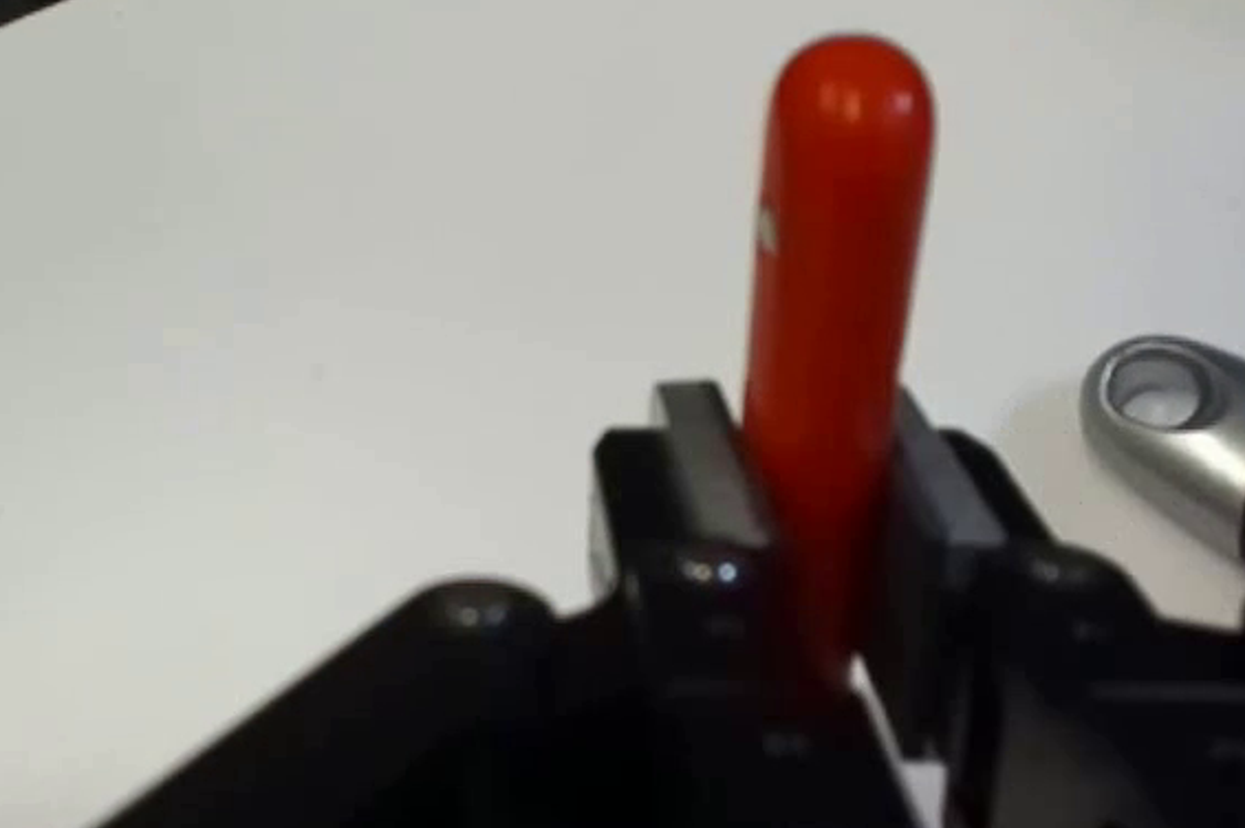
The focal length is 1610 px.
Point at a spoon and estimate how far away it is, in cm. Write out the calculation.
Position in the image: (842, 181)
Edges: (750, 341), (901, 357)
Size in pixels = √((901 - 750)² + (357 - 341)²) = 152 px
True size ≈ 1.3 cm
Depth = focal length × true size / size in pixels = 1610 × 1.3 / 152 = 13.8 cm
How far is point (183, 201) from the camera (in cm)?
37.0
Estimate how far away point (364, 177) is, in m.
0.355
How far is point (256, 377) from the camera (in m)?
0.340
